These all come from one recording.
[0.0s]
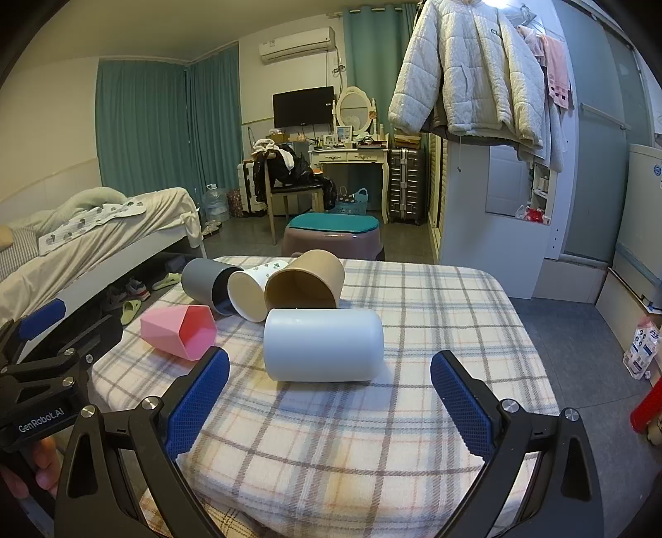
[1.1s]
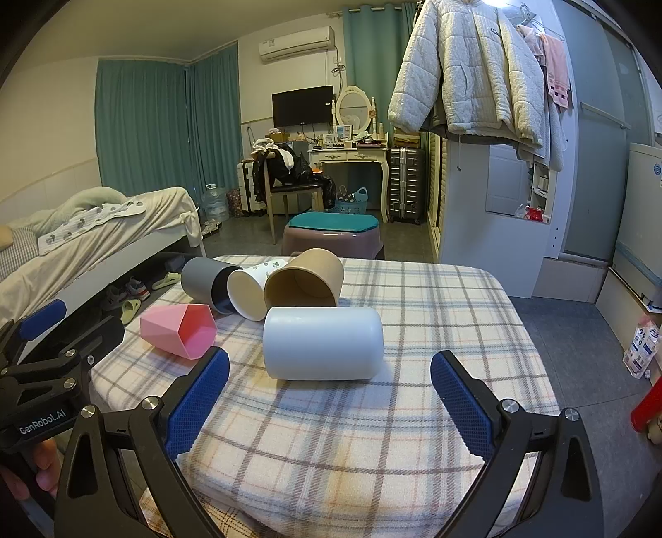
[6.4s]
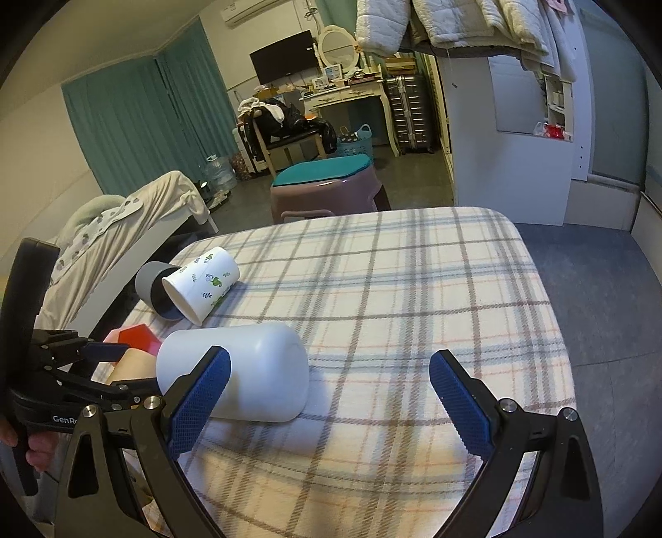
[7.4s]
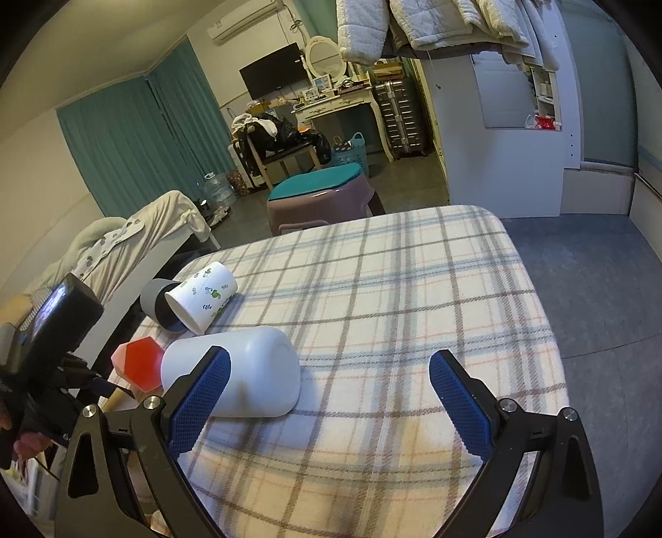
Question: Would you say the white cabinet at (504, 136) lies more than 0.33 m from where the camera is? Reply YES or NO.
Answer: YES.

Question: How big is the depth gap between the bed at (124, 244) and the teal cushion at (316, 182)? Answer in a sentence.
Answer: Subtracting the depth of the teal cushion at (316, 182) from that of the bed at (124, 244) gives 0.40 m.

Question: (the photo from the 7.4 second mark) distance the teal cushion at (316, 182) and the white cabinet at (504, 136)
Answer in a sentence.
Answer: The Euclidean distance from the teal cushion at (316, 182) to the white cabinet at (504, 136) measures 0.81 m.

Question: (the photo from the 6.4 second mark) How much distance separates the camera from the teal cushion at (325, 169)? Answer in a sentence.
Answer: The depth of the teal cushion at (325, 169) is 0.70 m.

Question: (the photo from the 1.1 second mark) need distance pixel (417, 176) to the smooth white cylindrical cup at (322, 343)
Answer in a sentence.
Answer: The distance of pixel (417, 176) from the smooth white cylindrical cup at (322, 343) is about 2.22 m.

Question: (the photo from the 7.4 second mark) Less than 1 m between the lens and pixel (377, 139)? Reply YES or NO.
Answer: NO.

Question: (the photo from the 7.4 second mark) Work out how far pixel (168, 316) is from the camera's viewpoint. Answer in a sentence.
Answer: The distance from the camera to pixel (168, 316) is 0.29 m.

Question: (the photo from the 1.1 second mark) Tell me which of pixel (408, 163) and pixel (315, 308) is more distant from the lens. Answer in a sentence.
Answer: Of pixel (408, 163) and pixel (315, 308), the one farther from the camera is pixel (408, 163).

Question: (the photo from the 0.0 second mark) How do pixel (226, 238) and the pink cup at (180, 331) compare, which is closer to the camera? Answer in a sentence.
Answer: Between pixel (226, 238) and the pink cup at (180, 331), the one more in the foreground is the pink cup at (180, 331).

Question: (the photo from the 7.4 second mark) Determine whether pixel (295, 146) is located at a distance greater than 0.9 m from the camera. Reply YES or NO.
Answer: YES.

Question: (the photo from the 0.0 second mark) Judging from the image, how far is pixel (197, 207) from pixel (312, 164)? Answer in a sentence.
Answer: The real-world distance between pixel (197, 207) and pixel (312, 164) is approximately 1.63 m.

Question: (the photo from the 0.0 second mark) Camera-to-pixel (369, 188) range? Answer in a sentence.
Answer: The photo places pixel (369, 188) at a depth of 2.44 m.

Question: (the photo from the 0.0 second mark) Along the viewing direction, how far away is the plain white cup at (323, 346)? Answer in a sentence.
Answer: The range from the camera to the plain white cup at (323, 346) is 0.20 m.

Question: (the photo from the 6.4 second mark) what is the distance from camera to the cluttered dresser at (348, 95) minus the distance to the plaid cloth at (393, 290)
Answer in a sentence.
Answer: Depth-wise, the cluttered dresser at (348, 95) exceeds the plaid cloth at (393, 290) by 1.51 m.

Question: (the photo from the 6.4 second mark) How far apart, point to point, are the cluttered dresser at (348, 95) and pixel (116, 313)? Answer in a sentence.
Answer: The Euclidean distance from the cluttered dresser at (348, 95) to pixel (116, 313) measures 2.45 m.

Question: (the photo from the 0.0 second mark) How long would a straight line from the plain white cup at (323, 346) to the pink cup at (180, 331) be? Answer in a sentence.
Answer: The distance from the plain white cup at (323, 346) to the pink cup at (180, 331) is 0.15 m.

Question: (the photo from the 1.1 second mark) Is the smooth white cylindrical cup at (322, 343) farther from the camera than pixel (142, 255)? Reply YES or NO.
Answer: NO.

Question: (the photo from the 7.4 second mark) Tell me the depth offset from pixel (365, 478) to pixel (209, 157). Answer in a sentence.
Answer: The camera's distance to pixel (209, 157) is greater than its distance to pixel (365, 478) by 2.87 m.

